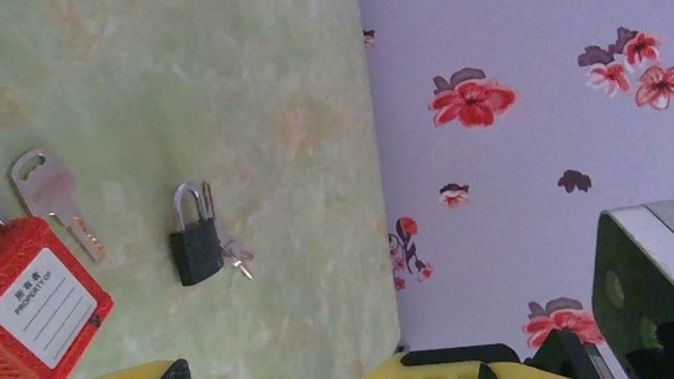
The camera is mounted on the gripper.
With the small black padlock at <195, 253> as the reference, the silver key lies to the left in the picture.
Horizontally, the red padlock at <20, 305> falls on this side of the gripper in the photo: left
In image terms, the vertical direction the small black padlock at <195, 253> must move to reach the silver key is up.
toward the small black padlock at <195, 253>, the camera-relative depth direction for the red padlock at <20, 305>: farther
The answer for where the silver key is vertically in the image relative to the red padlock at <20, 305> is up.
